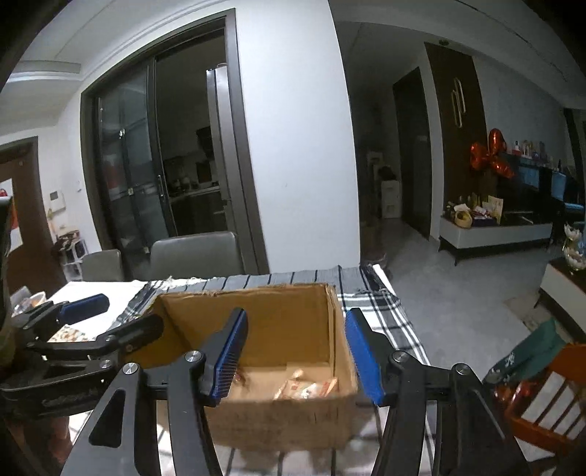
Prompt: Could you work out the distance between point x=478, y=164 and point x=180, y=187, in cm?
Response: 423.6

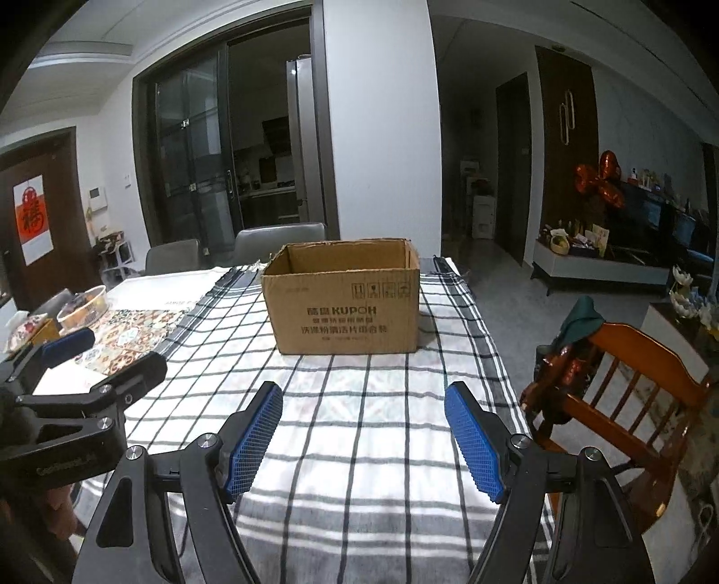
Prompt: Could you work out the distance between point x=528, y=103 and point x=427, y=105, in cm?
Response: 167.1

